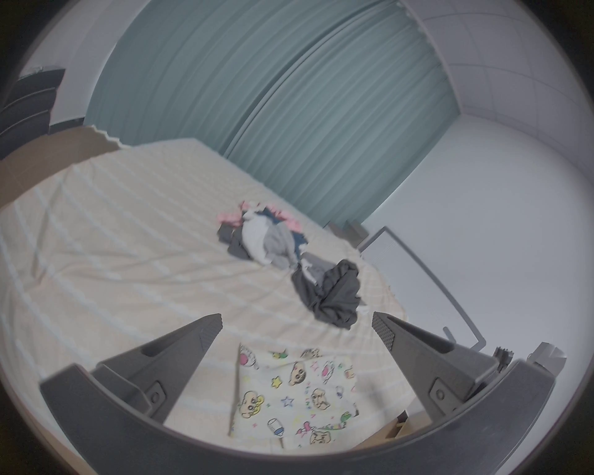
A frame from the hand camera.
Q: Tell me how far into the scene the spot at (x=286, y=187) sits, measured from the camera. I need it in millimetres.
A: 1540 mm.
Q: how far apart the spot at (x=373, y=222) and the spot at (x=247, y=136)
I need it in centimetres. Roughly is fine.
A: 167 cm.
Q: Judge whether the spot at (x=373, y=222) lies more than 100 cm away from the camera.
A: Yes.
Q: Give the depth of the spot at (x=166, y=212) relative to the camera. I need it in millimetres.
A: 383 mm.
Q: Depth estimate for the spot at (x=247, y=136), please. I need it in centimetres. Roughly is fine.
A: 118 cm.
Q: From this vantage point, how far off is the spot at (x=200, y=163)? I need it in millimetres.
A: 765 mm.
